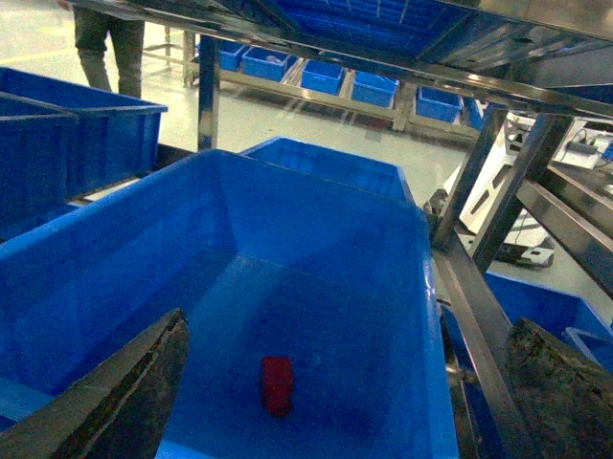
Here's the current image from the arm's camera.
How far ahead of the fingertips is the red block, measured along the gripper's pointing direction?
(A) 19.4 centimetres (B) 13.5 centimetres (C) 27.9 centimetres
=> A
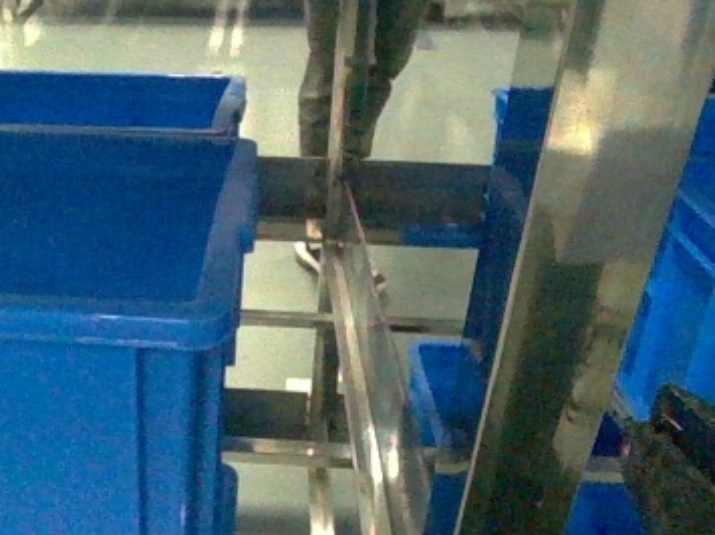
How far ahead of the fingertips is the blue box seen at (71, 352), measured along the gripper's pointing direction?
(A) 31.7 centimetres (B) 48.5 centimetres (C) 13.6 centimetres (D) 20.7 centimetres
=> D
